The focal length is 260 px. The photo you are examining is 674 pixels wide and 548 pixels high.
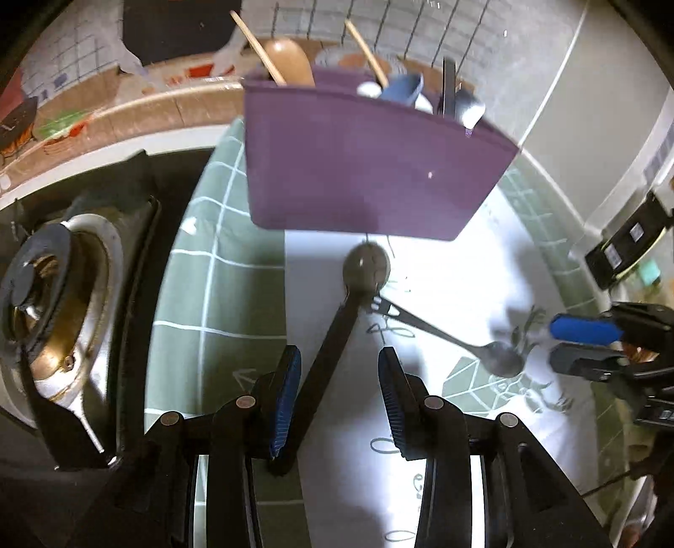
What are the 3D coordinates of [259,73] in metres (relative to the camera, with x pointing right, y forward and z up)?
(-0.049, 0.114, 0.129)

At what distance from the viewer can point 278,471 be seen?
10.3 centimetres

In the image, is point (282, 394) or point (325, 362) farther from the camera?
point (325, 362)

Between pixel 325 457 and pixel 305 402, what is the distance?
0.032 m

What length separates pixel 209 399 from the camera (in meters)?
0.109

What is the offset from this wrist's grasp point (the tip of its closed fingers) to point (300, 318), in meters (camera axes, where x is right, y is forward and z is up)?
(-0.022, 0.022, 0.015)

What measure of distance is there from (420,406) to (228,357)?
0.325 feet

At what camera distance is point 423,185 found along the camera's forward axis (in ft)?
0.518

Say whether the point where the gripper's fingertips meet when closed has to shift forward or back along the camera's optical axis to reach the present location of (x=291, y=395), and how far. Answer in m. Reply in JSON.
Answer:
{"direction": "back", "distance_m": 0.040}

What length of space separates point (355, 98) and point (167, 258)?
0.149 meters

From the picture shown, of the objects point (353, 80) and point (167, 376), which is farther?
point (353, 80)

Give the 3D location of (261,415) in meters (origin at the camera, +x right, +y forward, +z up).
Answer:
(-0.024, 0.070, -0.040)

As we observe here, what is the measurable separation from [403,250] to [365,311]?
0.065 meters

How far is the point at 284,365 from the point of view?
96 mm

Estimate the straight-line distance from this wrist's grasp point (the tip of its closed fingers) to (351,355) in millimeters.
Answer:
19

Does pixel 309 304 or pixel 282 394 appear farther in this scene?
pixel 309 304

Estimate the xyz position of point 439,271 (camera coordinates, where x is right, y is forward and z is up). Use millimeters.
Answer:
(80, 195, 11)

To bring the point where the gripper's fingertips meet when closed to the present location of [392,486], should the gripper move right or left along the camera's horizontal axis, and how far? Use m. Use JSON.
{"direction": "right", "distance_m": 0.030}

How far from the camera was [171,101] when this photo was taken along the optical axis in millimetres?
210

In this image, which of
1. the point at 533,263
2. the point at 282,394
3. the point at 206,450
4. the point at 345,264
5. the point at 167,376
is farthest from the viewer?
the point at 533,263

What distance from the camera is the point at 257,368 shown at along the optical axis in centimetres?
13.0

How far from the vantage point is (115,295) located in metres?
0.118

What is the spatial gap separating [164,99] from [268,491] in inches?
15.59

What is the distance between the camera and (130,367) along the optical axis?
105 mm

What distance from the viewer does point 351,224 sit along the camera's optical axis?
184mm

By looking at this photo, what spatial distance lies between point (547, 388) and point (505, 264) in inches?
5.04

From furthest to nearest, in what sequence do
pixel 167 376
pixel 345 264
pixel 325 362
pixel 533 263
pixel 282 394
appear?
pixel 533 263 → pixel 345 264 → pixel 325 362 → pixel 167 376 → pixel 282 394
